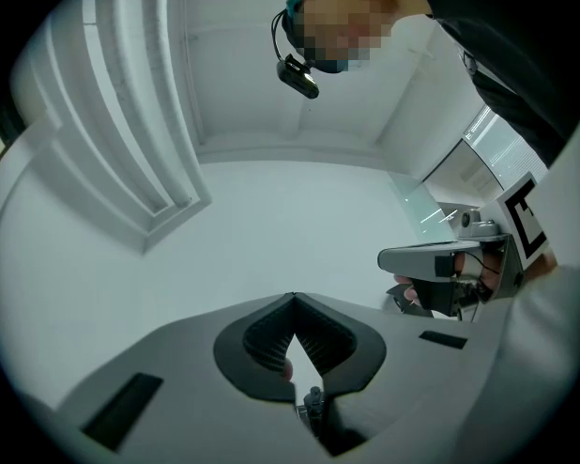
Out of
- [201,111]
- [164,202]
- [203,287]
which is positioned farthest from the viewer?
[201,111]

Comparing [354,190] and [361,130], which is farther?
[361,130]

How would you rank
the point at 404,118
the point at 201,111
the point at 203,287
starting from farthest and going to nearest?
the point at 404,118 → the point at 201,111 → the point at 203,287

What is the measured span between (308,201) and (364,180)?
2.369 ft

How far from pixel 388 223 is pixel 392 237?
136 mm

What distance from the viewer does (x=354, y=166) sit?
4.604ft

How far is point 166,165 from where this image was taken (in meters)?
0.642

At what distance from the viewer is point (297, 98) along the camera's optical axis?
1332mm

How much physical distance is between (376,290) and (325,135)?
81.99 inches

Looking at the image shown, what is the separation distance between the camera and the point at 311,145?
164.8 cm

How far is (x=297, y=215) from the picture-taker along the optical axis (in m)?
1.009

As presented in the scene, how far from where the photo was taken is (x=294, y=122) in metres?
1.628

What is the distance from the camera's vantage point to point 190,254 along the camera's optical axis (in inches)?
31.78

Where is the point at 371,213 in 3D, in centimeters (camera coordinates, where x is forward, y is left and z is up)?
(110.5, -69.1, 15.4)

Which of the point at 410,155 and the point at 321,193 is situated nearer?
the point at 321,193

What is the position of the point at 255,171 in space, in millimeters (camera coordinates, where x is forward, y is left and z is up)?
(1176, 303, 535)

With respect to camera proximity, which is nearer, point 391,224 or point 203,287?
point 203,287

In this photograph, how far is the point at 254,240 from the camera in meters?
0.895

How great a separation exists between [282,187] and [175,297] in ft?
3.544

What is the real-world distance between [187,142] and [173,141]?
0.074 meters

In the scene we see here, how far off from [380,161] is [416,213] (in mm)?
1063

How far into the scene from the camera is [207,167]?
45.17 inches

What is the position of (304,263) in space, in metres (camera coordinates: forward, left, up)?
(0.859, -0.089, -0.194)
